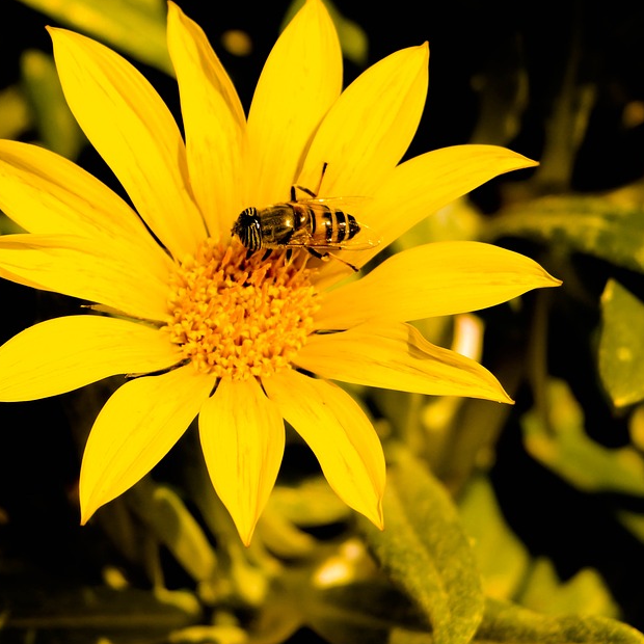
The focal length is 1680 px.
Input: Find the depth of the flower disc florets. (in m)
Output: ~0.136 m
Input: Find the depth of the hoverfly. (in m)
Output: ~0.131 m
Input: Where along the depth axis is the flower petal at pixel x=433, y=284, counting from the camera in m?
Output: ~0.123 m
Input: What distance is pixel x=172, y=275 from the camera at in m?
Output: ~0.137 m
Input: Depth to pixel x=65, y=346, please. (in m)
Output: ~0.119 m
Input: pixel x=81, y=214 further than 0.06 m from cam
Answer yes or no.
Output: yes
Input: distance the flower petal at pixel x=433, y=284 and the flower disc florets at pixel x=241, y=311
(in m)
Output: ~0.019 m
